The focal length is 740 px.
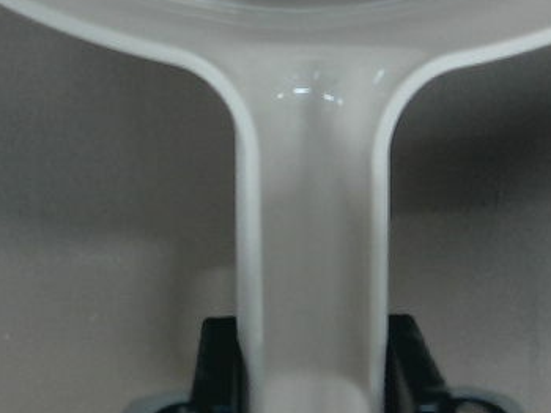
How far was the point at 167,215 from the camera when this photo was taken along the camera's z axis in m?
0.22

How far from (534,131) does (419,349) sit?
106mm

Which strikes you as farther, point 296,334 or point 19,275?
point 19,275

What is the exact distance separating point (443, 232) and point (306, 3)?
0.08 metres

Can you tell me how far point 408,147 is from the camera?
8.61 inches

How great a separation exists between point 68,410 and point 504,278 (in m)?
0.14

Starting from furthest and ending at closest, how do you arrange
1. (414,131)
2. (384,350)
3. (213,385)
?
(414,131) > (384,350) > (213,385)

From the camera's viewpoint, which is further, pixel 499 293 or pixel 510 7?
pixel 499 293

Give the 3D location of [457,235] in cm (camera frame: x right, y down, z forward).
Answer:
(5.6, 0.9, 22.7)

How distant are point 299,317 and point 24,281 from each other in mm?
107

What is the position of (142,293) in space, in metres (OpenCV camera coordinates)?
(-0.041, 0.027, 0.225)

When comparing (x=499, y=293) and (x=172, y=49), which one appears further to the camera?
(x=499, y=293)

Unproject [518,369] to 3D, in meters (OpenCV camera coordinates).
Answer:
(0.078, 0.052, 0.241)

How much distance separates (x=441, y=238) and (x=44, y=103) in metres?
0.12

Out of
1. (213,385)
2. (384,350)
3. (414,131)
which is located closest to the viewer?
(213,385)

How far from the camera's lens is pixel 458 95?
21.6 centimetres

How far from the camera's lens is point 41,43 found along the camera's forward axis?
8.01 inches

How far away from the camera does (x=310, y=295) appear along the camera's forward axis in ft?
0.50

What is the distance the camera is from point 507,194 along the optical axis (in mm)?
225

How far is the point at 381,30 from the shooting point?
0.17 meters

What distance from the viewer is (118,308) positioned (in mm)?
226

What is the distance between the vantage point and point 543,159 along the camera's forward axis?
22.3 centimetres

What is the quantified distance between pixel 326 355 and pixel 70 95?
0.11 m
